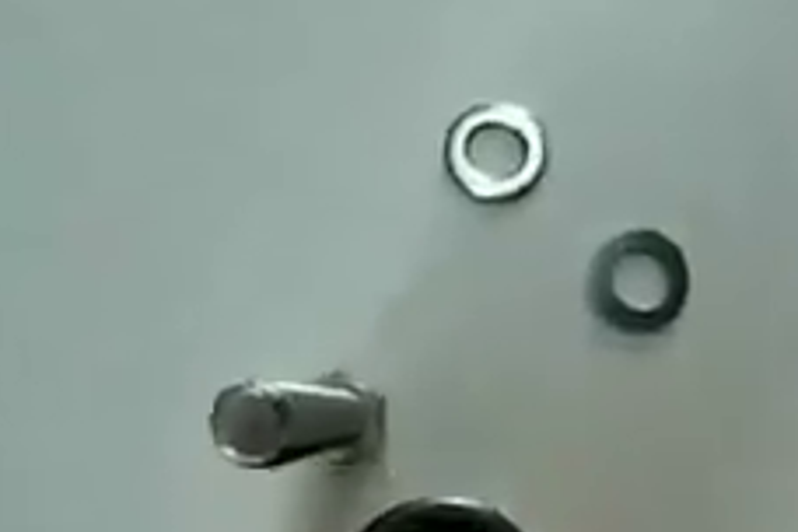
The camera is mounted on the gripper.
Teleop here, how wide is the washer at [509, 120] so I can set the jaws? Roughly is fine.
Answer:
~19 mm
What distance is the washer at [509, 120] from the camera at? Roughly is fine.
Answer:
~143 mm
